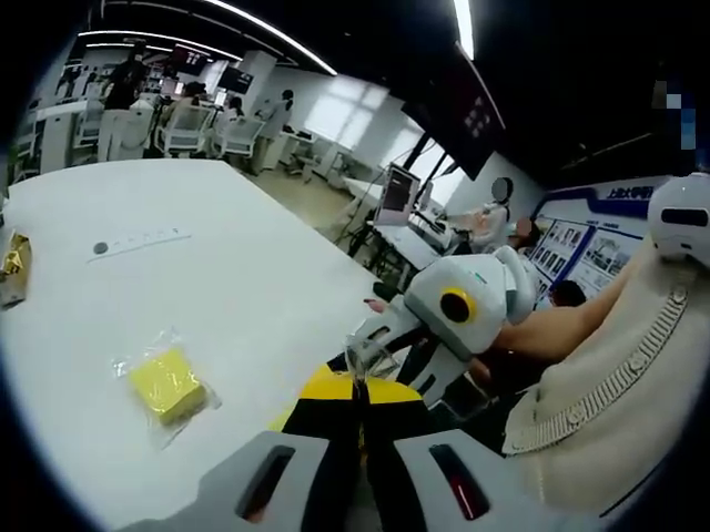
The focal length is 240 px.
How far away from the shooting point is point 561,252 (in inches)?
75.09

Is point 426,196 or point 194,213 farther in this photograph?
point 426,196

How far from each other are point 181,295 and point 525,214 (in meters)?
4.957

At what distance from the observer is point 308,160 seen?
425.2 cm

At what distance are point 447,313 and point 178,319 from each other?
398 millimetres

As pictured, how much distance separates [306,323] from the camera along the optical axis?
468mm

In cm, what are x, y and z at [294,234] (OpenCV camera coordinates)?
(-21.6, -10.7, 75.1)

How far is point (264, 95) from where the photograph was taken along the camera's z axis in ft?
15.383

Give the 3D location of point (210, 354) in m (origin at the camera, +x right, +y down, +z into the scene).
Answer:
(-0.234, 0.137, 0.295)

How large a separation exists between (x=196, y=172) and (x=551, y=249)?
11.076 ft

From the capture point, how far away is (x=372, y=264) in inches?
96.69

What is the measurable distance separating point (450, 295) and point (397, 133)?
5.078 metres

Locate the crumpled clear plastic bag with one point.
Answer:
(373, 355)

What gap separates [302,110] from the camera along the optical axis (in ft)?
15.146

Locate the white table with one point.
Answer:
(243, 266)

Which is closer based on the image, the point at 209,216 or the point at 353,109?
the point at 209,216

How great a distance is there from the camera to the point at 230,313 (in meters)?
0.381

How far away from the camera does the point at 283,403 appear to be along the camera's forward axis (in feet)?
0.980

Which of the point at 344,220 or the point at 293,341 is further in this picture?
the point at 344,220
